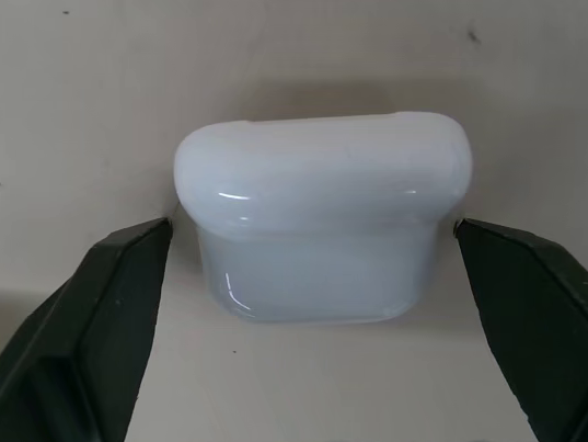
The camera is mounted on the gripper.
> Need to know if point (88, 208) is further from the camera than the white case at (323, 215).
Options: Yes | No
Yes
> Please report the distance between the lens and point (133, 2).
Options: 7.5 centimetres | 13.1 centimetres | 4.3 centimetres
7.5 centimetres
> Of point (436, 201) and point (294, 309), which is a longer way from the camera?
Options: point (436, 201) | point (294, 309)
point (294, 309)
